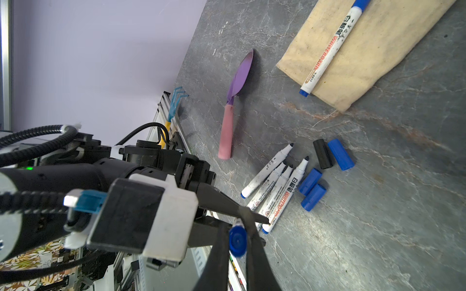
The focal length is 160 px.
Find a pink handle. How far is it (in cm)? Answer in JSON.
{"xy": [227, 125], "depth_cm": 31.4}
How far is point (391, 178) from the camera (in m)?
0.164
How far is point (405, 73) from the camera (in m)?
0.165
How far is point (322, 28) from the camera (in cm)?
22.4
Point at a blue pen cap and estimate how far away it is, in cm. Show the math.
Location: (309, 182)
Edges: (301, 193), (318, 171)
Size in the image = √((318 − 301)² + (193 − 171)²) = 28 px
Real size ≈ 3.4 cm
Depth = focal length × real size / size in the image = 160 × 3.4 / 28 = 19.4 cm
